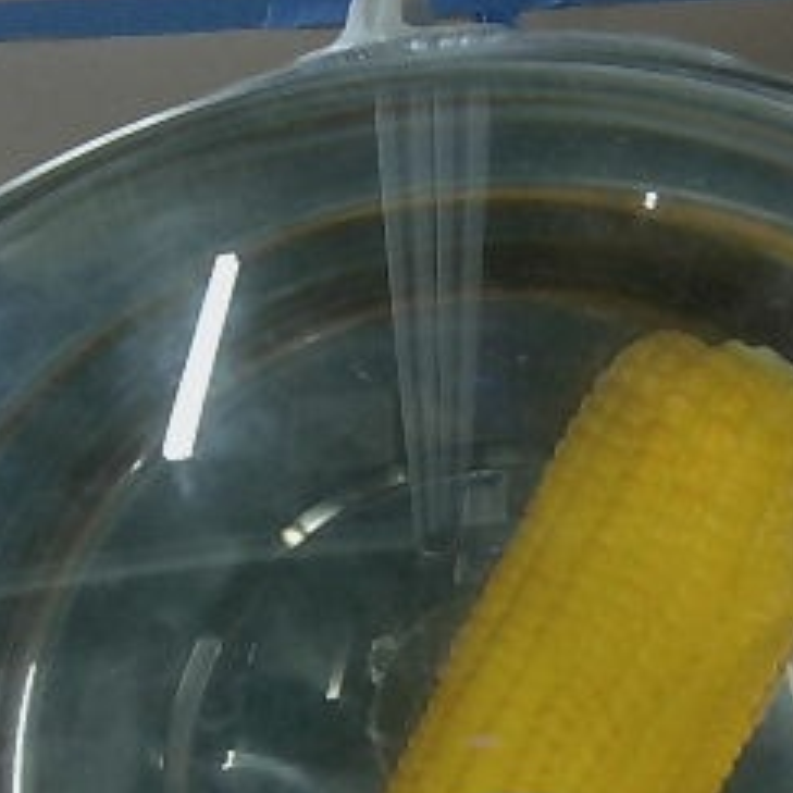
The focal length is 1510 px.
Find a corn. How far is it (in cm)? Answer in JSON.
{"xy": [670, 566], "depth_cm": 23.5}
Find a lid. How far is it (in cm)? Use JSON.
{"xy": [31, 637], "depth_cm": 25.3}
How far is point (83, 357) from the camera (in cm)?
22.4
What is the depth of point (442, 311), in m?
0.251
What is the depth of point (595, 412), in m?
0.249
